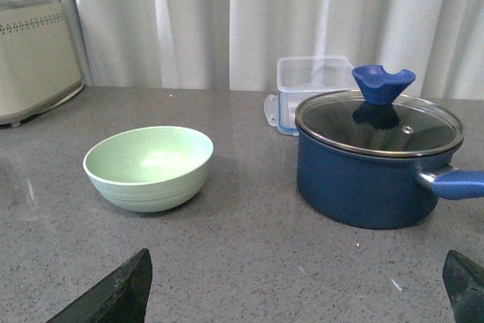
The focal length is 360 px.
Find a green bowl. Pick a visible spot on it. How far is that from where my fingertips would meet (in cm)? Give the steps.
Where the fingertips would meet: at (289, 258), depth: about 10.0 cm
Green bowl: at (148, 168), depth: about 43.0 cm
Ahead = object depth - fingertip depth = 43.0 - 10.0 = 33.0 cm
Right of the fingertips: about -14.5 cm
Down from the fingertips: about -3.6 cm
Straight-line distance = sqrt(ahead^2 + right^2 + down^2) = sqrt(33.0^2 + (-14.5)^2 + (-3.6)^2) = 36.2 cm
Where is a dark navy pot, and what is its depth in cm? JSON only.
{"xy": [379, 159], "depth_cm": 30.6}
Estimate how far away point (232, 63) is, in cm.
72.1
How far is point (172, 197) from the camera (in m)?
0.347
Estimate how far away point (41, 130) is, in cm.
57.0
